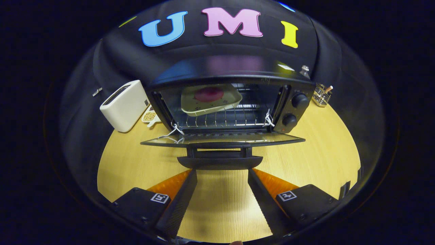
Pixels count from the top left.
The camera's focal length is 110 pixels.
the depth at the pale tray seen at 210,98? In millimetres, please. It's roughly 290 millimetres from the lens.
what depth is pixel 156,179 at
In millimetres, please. Somewhere near 219 millimetres.
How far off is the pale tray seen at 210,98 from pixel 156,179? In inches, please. Around 11.3 inches.
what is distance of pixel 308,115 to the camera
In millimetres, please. Around 327 millimetres.
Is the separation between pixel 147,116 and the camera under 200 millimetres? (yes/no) no
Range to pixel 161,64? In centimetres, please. The depth is 54.6 centimetres.
